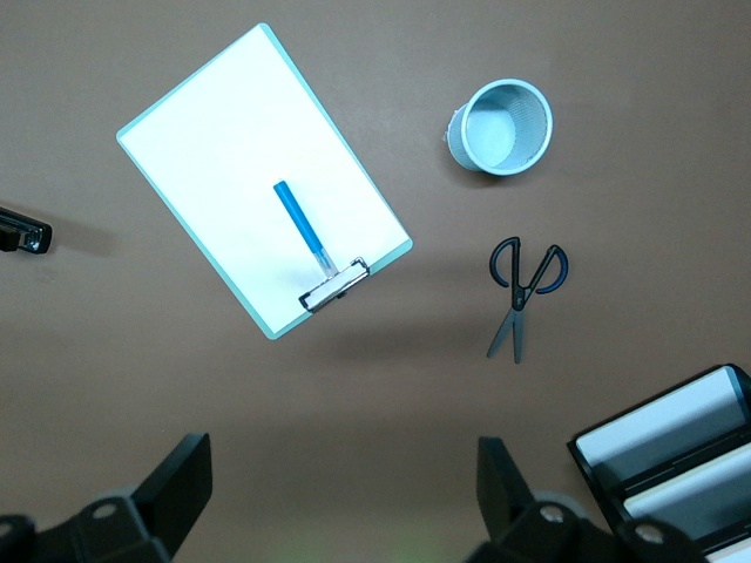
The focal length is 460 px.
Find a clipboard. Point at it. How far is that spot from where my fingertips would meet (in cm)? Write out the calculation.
Where the fingertips would meet: pixel (348, 448), depth: about 16.4 cm
Clipboard: pixel (243, 128), depth: about 53.1 cm
Forward = object depth - fingertip depth = 53.1 - 16.4 = 36.7 cm
Right of the fingertips: about -14.7 cm
Down from the fingertips: about -24.2 cm
Straight-line distance = sqrt(forward^2 + right^2 + down^2) = sqrt(36.7^2 + (-14.7)^2 + (-24.2)^2) = 46.4 cm
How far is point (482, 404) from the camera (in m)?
0.60
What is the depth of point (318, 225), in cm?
55.4
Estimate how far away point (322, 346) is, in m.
0.59
